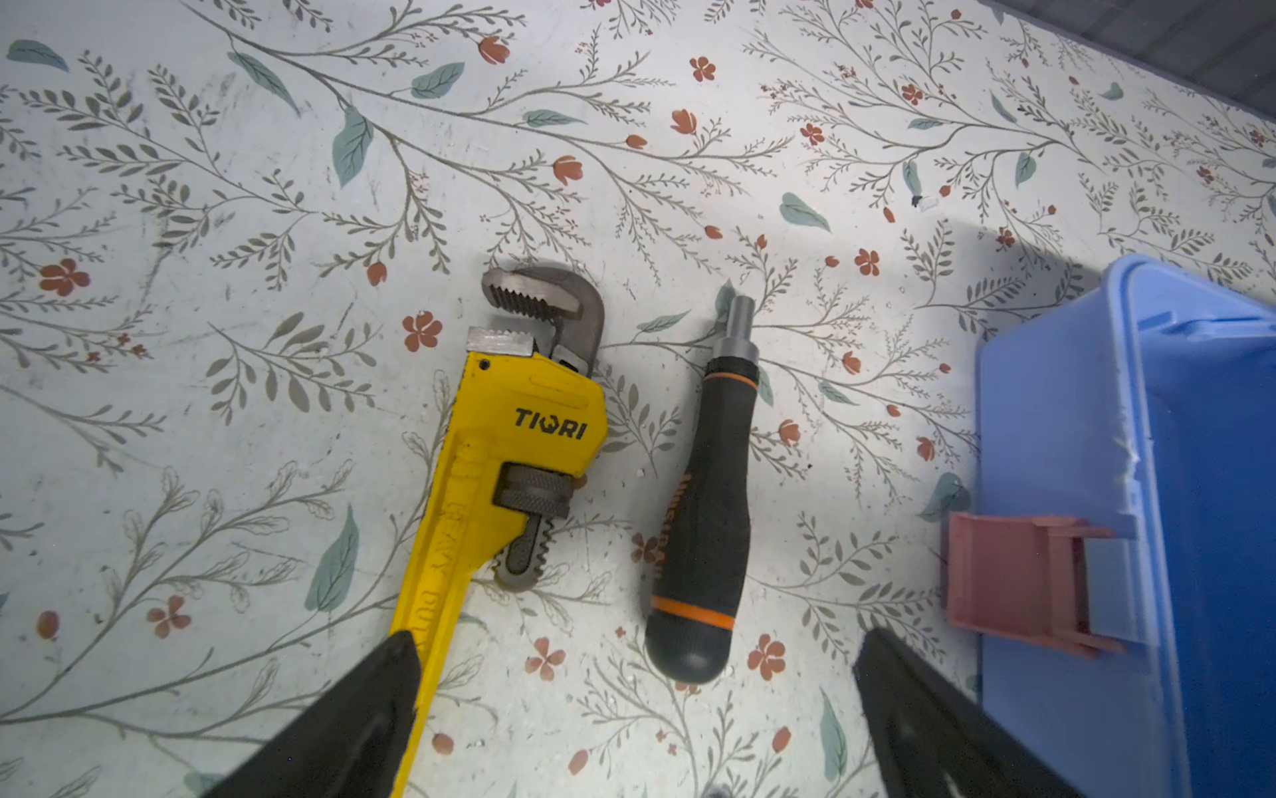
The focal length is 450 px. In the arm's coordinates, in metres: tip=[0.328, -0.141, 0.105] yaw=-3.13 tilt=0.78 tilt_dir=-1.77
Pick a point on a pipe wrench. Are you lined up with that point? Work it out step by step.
Pipe wrench: pixel (496, 450)
Spot straight below the gripper: (587, 603)
Error right in the image ≈ -0.038 m
Error up in the image ≈ 0.053 m
Image right, in the arm's axes = (cos(yaw), sin(yaw)) = (cos(-3.13), sin(-3.13)) = (-1.000, -0.012)
Image up, in the arm's axes = (-sin(yaw), cos(yaw)) = (0.012, -1.000)
Move = error right · image right + error up · image up = -0.038 · (-1.000, -0.012) + 0.053 · (0.012, -1.000) = (0.039, -0.053) m
Target = tip + move = (0.328, -0.141) + (0.039, -0.053) = (0.367, -0.194) m
Distance to move = √(0.039² + (-0.053)²) = 0.066 m
Lined up (within 0.02 m)? 0.066 ≥ 0.02, so no
